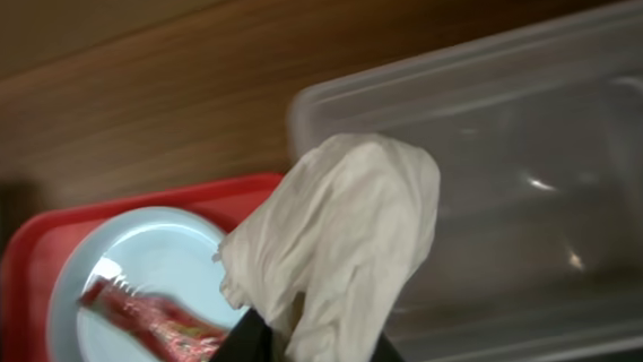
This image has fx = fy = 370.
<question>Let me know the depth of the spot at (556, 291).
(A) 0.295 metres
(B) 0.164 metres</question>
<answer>(A)</answer>
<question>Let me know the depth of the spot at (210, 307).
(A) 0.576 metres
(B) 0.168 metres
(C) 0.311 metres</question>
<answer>(C)</answer>
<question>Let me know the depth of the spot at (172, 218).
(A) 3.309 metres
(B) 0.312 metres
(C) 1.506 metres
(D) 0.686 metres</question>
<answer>(B)</answer>
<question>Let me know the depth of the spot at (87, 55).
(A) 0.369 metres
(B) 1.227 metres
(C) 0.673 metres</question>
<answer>(A)</answer>
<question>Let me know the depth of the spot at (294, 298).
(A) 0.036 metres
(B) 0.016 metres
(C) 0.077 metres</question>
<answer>(C)</answer>
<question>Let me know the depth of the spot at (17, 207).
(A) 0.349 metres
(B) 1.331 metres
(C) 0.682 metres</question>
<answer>(A)</answer>
